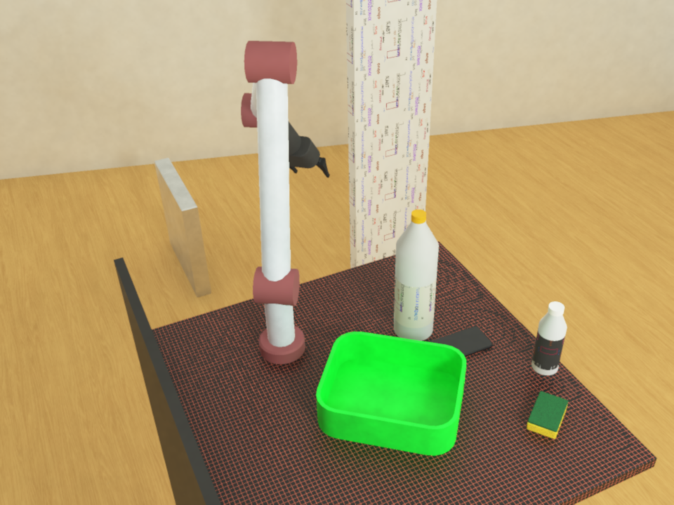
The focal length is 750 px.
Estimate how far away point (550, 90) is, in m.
4.148
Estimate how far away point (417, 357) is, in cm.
156.4
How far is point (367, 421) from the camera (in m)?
1.390
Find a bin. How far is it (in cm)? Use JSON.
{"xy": [392, 393], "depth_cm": 152.6}
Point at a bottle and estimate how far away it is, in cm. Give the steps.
Pixel: (550, 340)
Edge pixels: (536, 335), (563, 340)
Apparent span = sqrt((563 - 536)**2 + (340 - 335)**2) = 27 px
True span ~ 5.3 cm
Distance from the camera = focal length * true span / apparent span = 750 * 5.3 / 27 = 147.2 cm
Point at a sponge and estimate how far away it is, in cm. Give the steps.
Pixel: (547, 414)
Edge pixels: (533, 409), (561, 419)
Apparent span = sqrt((561 - 533)**2 + (419 - 409)**2) = 30 px
True span ~ 5.5 cm
Distance from the camera = focal length * true span / apparent span = 750 * 5.5 / 30 = 137.5 cm
